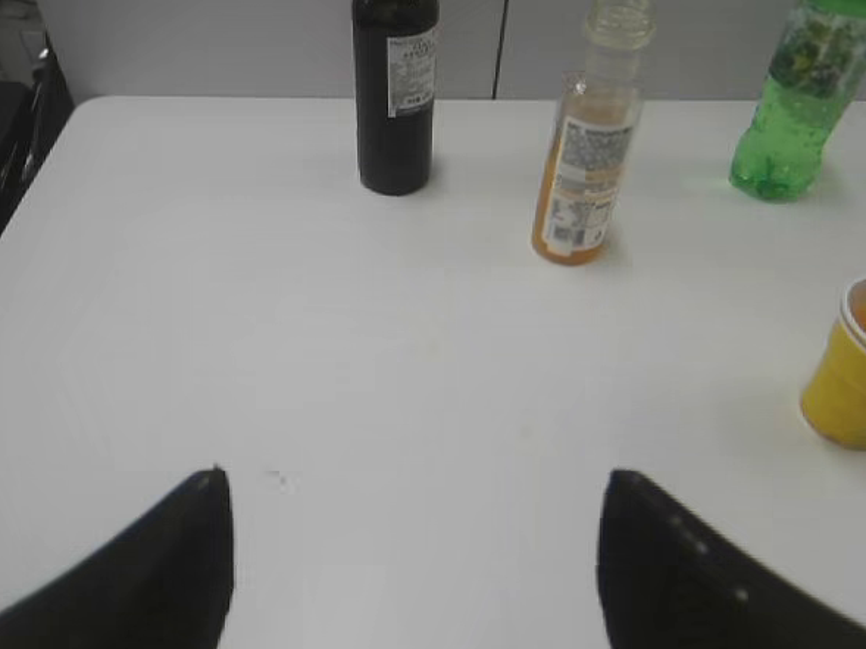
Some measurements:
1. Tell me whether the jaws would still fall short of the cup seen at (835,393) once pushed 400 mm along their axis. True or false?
false
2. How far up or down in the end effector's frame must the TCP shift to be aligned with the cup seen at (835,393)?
Move 100 mm down.
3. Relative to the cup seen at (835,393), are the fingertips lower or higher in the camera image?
In the camera image, the fingertips appear lower than the cup seen at (835,393).
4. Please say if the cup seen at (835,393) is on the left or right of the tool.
Right, judging by the image.
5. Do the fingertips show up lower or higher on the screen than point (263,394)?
In the picture, the fingertips appear lower than point (263,394).
